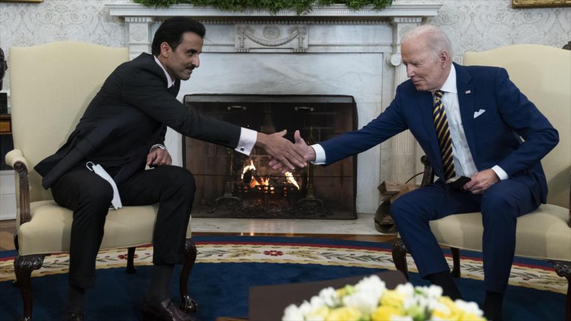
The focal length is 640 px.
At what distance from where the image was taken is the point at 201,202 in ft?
15.7

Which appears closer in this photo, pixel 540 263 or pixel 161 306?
pixel 161 306

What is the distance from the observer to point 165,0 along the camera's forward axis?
4340 mm

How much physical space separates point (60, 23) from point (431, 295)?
13.7 feet

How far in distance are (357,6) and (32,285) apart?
2.70 metres

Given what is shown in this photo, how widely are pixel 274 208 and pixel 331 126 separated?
2.42 ft

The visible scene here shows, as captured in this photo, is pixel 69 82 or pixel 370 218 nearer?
pixel 69 82

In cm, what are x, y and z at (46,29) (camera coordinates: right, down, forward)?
(-173, -95, 462)

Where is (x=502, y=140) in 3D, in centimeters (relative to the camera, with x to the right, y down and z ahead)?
(86, -8, 251)

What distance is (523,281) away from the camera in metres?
3.05

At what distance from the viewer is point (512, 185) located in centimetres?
234

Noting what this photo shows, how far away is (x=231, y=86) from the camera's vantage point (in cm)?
468

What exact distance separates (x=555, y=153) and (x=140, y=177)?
68.4 inches

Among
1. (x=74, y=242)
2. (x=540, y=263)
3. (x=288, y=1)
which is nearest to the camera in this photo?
(x=74, y=242)

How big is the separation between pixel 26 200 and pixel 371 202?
291 centimetres

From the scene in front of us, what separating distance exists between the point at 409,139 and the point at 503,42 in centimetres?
97

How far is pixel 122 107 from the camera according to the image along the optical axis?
2.56m

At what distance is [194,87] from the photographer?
469cm

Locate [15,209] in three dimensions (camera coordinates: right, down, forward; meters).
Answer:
(-1.90, 0.35, 4.47)

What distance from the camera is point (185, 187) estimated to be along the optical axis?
2.49m

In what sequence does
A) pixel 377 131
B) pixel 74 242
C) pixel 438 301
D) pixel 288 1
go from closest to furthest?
pixel 438 301, pixel 74 242, pixel 377 131, pixel 288 1

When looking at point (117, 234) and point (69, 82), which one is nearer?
point (117, 234)

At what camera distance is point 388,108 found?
2814mm
